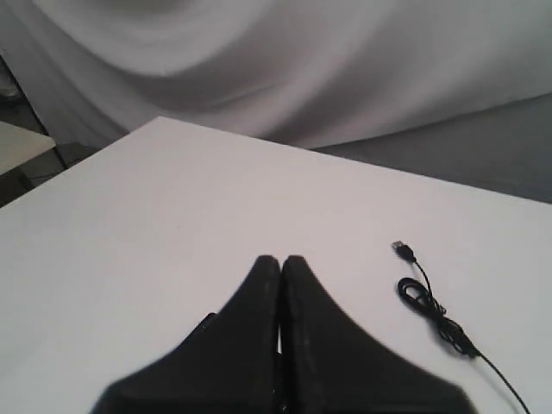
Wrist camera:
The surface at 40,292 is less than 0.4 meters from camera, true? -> No
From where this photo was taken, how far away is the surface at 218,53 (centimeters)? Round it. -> 88 centimeters
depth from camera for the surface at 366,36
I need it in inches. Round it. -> 30 inches
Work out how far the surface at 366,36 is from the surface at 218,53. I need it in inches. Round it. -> 12 inches
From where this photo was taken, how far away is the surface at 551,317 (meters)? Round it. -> 0.45 meters
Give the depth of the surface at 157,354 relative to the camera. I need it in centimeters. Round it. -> 49 centimeters
